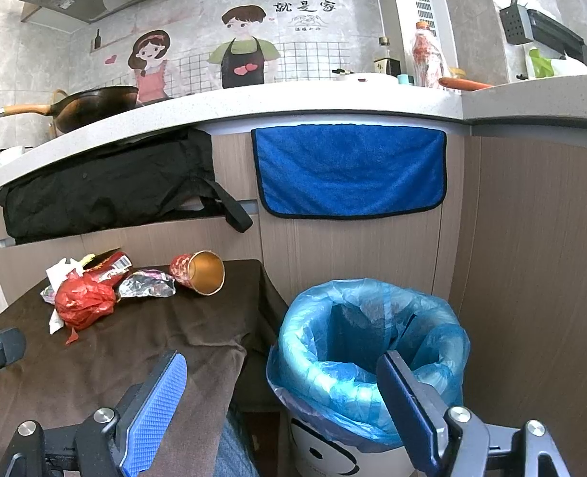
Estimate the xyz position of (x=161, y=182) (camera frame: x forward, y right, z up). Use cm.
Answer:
(52.7, -25.3, 11.4)

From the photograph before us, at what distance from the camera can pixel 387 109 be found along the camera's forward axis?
1.528 feet

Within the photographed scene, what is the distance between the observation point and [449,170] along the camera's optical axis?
1.688ft

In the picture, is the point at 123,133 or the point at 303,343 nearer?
the point at 303,343

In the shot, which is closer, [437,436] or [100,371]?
[437,436]

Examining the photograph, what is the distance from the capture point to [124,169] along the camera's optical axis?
51.7cm

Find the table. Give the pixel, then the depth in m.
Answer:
(219, 333), 0.346 m

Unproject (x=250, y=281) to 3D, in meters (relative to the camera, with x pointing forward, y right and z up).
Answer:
(0.491, -0.073, -0.073)

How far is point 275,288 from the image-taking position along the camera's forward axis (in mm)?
593

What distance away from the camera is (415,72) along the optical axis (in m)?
0.702

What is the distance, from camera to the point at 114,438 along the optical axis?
56mm

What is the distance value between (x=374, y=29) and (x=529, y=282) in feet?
3.400

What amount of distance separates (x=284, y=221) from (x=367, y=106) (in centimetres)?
26.2

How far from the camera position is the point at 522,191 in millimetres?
337

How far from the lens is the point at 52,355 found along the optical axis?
28.6cm

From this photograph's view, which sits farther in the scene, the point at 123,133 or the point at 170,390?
the point at 123,133

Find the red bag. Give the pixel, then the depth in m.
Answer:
[84, 303], 0.344 m

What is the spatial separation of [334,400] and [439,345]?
5.70 inches

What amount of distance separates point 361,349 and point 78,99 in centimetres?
95.2
